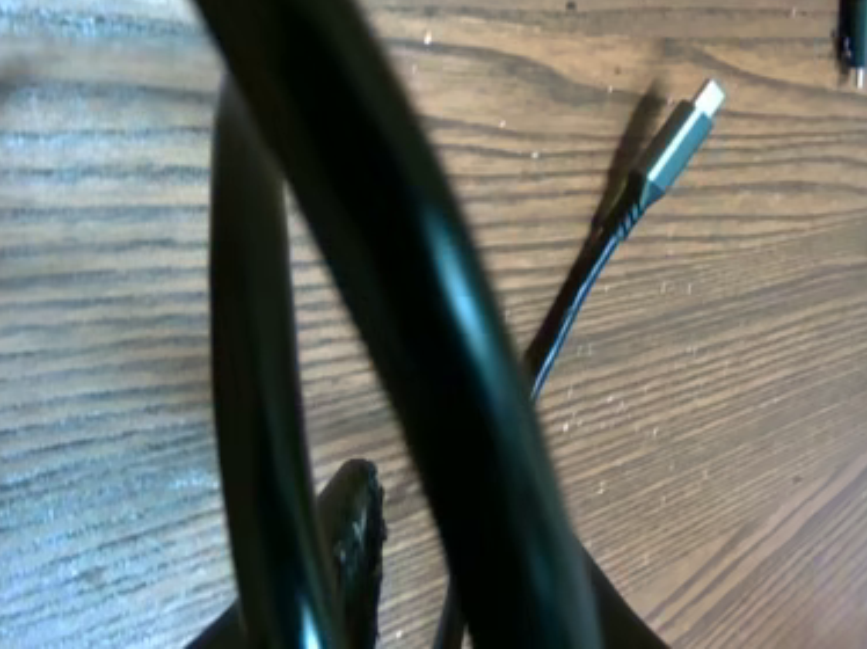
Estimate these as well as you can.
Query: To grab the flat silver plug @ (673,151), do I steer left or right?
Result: Right!
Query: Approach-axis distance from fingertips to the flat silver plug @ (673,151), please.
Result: Approximately 11 cm.
